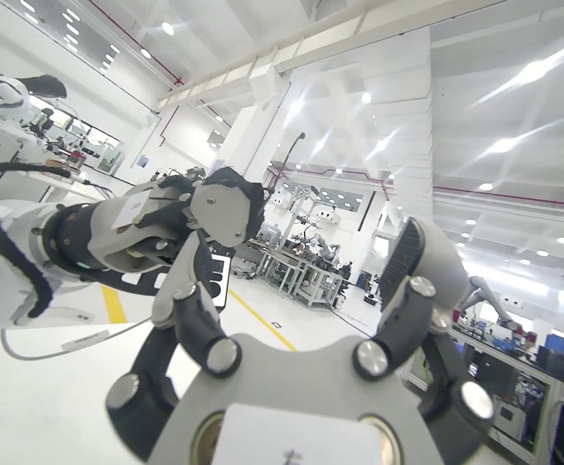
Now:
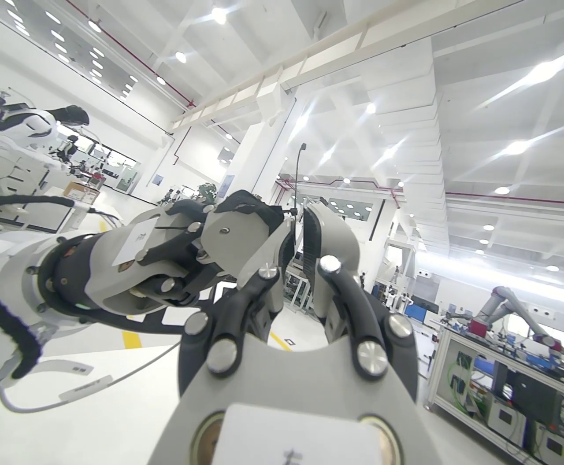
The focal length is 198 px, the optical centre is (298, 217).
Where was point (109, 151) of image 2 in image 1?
[89, 128]
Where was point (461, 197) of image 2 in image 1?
[448, 192]
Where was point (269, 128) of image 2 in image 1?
[261, 112]
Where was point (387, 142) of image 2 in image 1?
[379, 133]
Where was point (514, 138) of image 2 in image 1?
[501, 136]
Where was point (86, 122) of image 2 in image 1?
[63, 95]
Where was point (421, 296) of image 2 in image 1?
hidden
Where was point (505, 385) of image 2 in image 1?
[471, 364]
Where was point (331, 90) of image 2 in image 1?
[326, 76]
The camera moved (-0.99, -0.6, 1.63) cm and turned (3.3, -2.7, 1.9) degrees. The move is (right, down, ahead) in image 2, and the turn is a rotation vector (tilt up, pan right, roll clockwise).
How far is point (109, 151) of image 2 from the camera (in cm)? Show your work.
Match in image 1: (89, 128)
Lens distortion: small
With the camera's turn undone = (89, 128) rotated by (-3.3, 2.7, -1.9) degrees = (110, 151)
Shift in x = 110 - 109 = 1 px, too small to triangulate
Estimated depth ≈ 559.4 cm
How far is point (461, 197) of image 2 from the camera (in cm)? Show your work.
Match in image 1: (448, 192)
Lens distortion: small
With the camera's turn undone = (448, 192) rotated by (-3.3, 2.7, -1.9) degrees = (461, 198)
Shift in y = 198 - 197 = 1 px, too small to triangulate
Estimated depth ≈ 505.4 cm
